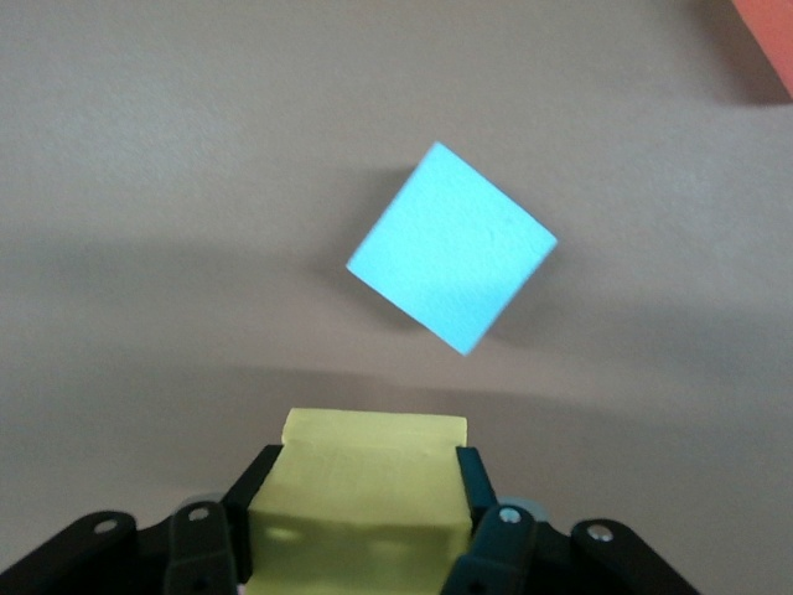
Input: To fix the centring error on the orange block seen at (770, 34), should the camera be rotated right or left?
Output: right
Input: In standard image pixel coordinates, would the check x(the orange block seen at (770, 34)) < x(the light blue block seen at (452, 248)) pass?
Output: no
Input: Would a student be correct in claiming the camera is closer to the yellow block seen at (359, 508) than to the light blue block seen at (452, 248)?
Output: yes
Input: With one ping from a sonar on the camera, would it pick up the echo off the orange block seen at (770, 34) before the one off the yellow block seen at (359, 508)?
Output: no
